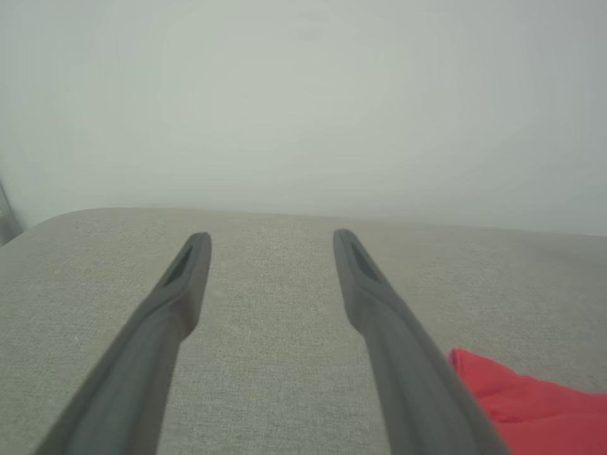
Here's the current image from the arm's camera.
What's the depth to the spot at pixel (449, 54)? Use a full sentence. The distance from the camera to the spot at pixel (449, 54) comes out to 547mm.
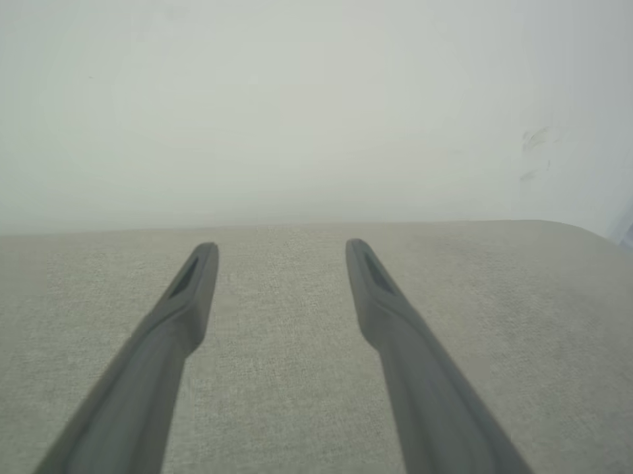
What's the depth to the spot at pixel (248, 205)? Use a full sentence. The distance from the camera to the spot at pixel (248, 205) comes out to 624mm.
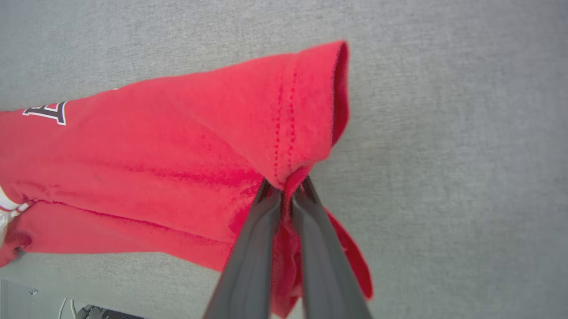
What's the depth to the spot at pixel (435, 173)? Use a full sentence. The distance from the camera to the spot at pixel (435, 173) comes out to 128mm.
